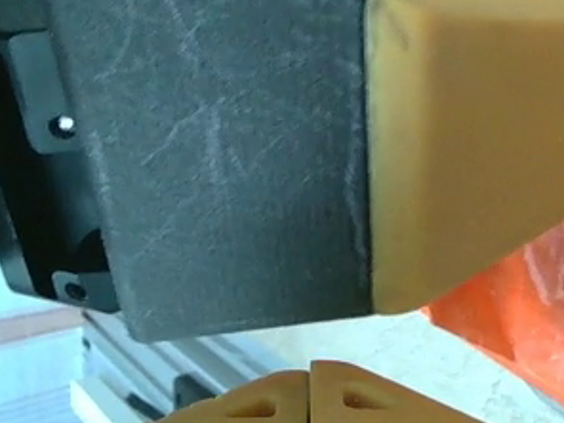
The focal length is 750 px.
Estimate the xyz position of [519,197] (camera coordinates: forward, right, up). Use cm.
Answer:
(7.2, 2.3, 0.1)

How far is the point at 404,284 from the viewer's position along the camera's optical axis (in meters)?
0.07

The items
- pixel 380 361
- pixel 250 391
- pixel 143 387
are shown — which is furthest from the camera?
pixel 143 387

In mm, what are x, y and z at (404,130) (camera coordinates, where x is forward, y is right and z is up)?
(63, 10, 7)

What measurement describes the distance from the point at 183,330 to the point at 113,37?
38 mm

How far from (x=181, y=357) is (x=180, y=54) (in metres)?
0.53

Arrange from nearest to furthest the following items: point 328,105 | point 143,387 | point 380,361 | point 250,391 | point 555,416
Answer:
point 328,105 → point 250,391 → point 555,416 → point 380,361 → point 143,387

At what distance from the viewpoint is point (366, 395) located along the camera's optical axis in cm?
8.6

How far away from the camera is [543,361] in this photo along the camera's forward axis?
103 mm

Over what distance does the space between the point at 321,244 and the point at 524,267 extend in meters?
0.04

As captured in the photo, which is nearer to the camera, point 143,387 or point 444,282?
point 444,282

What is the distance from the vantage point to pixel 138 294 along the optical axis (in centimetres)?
8.9

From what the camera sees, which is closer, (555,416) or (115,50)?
(115,50)

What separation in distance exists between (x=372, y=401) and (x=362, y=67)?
4.0cm

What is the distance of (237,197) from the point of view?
0.241ft

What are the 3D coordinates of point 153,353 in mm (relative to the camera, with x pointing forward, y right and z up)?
(624, -103, -113)

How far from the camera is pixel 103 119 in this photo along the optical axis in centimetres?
7.3

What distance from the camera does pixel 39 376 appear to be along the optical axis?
755 mm

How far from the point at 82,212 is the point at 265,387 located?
0.111 feet

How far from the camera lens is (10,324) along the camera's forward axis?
0.73m

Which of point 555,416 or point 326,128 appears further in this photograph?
point 555,416

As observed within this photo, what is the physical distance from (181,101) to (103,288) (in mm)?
39

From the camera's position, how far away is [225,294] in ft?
0.27
